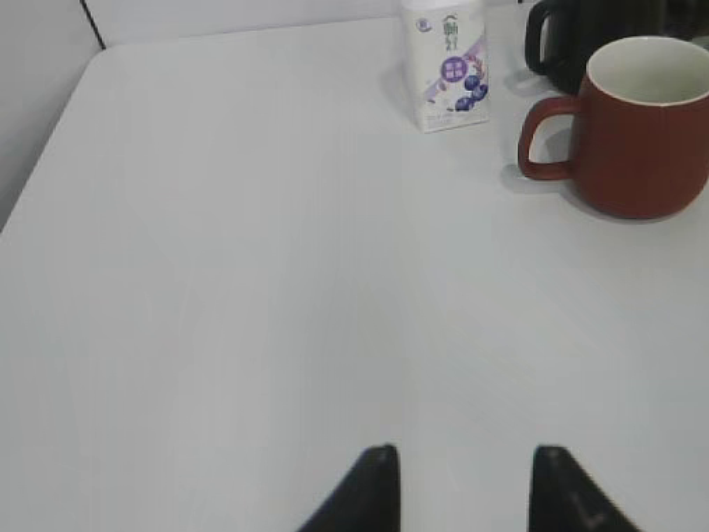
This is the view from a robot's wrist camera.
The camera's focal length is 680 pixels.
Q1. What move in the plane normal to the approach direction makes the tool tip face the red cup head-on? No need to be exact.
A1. right by 11 cm, up by 4 cm

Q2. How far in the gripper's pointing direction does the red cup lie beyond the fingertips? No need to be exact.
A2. 29 cm

